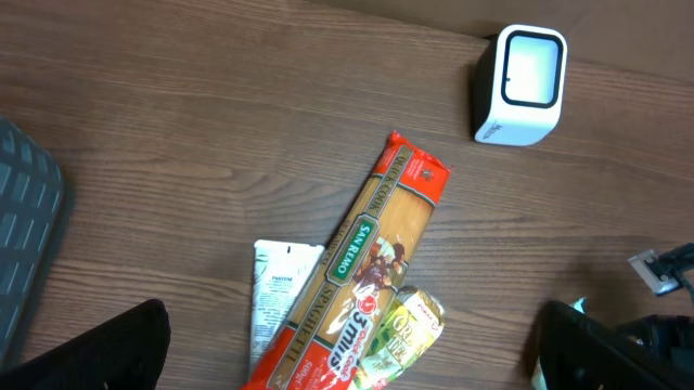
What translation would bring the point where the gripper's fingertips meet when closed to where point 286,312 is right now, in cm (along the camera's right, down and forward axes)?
(-5.9, 7.8, 24.2)

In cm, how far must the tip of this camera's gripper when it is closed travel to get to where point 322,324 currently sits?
22.6

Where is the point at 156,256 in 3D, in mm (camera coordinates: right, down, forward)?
(-202, 63, 368)

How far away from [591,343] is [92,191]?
1.465ft

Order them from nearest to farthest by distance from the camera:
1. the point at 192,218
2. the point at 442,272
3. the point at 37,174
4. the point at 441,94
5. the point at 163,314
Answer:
the point at 163,314
the point at 37,174
the point at 192,218
the point at 442,272
the point at 441,94

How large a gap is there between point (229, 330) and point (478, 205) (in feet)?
1.054

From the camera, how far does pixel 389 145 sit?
0.424 m

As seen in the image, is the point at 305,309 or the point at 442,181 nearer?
the point at 305,309

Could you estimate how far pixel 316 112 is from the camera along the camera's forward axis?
438 mm

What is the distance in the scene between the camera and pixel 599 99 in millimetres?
511

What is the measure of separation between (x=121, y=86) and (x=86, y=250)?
7.60 inches

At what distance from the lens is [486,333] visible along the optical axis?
39.9 centimetres

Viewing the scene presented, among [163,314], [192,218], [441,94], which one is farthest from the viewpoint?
[441,94]

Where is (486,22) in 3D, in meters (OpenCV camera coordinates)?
(0.190, -0.240, 0.483)

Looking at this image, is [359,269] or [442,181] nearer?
[359,269]

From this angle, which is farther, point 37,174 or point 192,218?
point 192,218

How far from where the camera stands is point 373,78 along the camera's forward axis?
463 millimetres

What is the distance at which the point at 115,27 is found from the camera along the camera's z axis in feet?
1.406

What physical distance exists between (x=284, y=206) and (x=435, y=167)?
7.03 inches

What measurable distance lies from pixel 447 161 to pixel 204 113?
303mm

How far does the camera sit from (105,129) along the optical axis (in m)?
0.395

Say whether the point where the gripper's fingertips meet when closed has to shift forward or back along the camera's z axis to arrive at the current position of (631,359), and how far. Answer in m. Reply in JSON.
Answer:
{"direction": "back", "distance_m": 0.029}

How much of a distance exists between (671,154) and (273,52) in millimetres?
580

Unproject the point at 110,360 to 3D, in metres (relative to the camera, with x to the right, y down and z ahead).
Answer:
(-0.049, 0.034, 0.072)

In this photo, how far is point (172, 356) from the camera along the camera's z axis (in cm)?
34.6

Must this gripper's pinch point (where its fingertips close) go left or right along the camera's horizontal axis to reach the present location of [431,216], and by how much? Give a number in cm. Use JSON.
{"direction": "right", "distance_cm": 9.4}

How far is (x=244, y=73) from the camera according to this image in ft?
1.437
